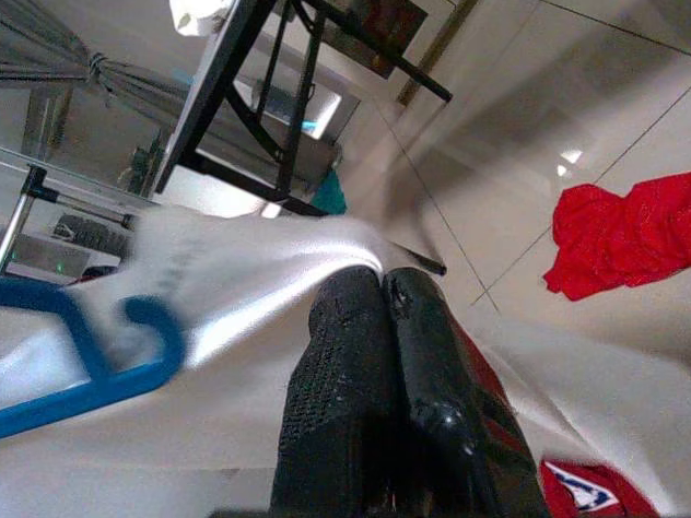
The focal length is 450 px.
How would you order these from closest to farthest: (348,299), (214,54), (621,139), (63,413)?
1. (348,299)
2. (63,413)
3. (214,54)
4. (621,139)

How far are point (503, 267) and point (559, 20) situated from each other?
615 mm

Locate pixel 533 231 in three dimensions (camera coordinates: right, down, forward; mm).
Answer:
(388, -57, 907)

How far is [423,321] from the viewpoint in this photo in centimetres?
7.0

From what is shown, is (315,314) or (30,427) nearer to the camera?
(315,314)

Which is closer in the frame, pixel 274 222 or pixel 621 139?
pixel 274 222

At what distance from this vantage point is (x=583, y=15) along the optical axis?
964mm

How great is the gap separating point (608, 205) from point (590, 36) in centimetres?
42.3

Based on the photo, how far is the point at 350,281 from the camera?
0.084 metres

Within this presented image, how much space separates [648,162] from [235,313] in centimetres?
87.4

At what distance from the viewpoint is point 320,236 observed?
111mm

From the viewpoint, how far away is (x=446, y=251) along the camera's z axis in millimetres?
1103

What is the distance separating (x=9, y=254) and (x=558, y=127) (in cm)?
112.5

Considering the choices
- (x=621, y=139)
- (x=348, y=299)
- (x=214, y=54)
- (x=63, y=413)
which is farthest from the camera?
(x=621, y=139)

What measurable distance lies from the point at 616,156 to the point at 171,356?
91.8 cm

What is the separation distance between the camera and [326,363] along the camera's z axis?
6.3 cm

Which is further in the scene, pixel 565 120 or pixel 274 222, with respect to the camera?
pixel 565 120

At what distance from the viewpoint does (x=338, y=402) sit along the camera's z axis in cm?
5.7

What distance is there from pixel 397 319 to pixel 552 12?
1.252 metres

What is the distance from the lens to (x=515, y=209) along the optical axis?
0.961 m

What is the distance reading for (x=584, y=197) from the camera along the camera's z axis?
2.681ft

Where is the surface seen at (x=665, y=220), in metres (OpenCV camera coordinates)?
(0.494, -0.060, 0.669)

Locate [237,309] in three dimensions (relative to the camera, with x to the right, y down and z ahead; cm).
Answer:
(-2.6, 1.3, 10.7)
